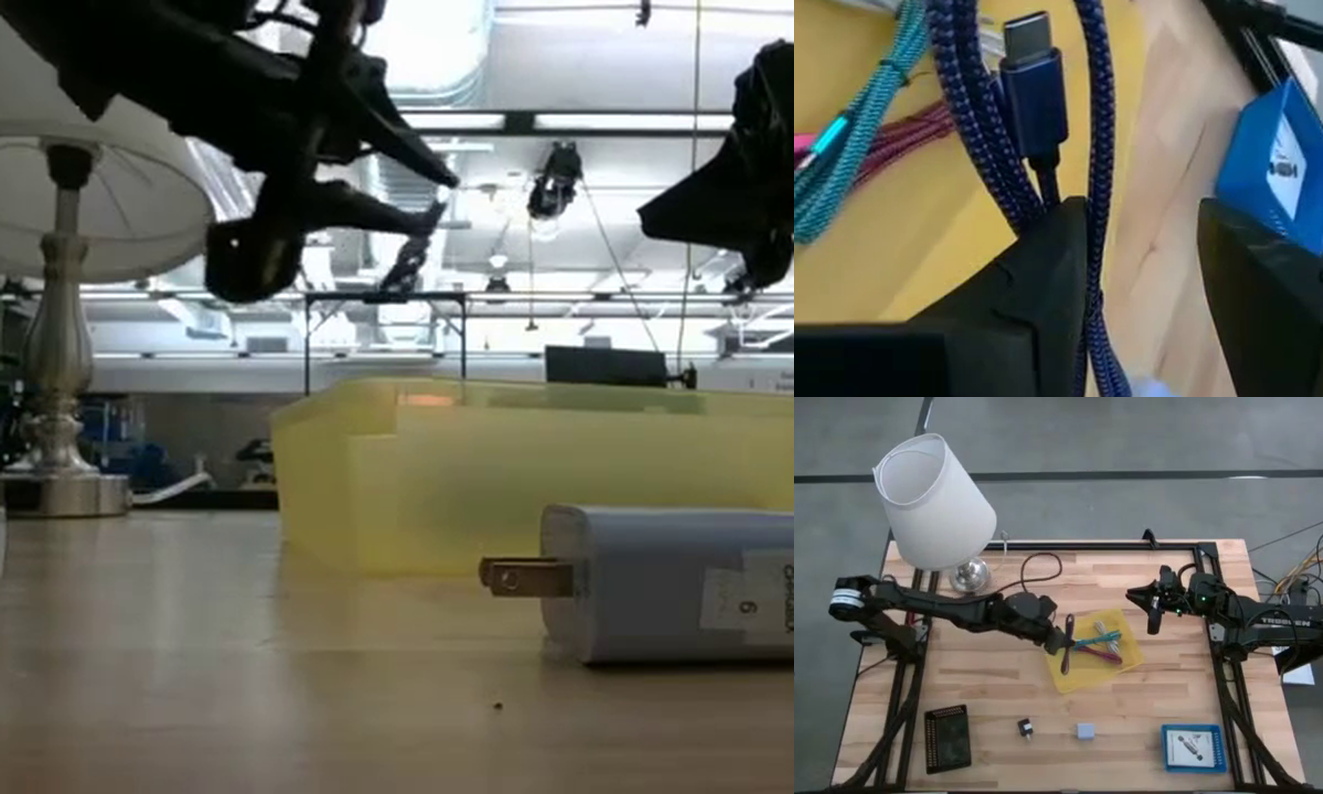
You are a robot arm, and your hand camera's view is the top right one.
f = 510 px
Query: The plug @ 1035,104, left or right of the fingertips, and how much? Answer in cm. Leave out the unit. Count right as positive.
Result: -2.1
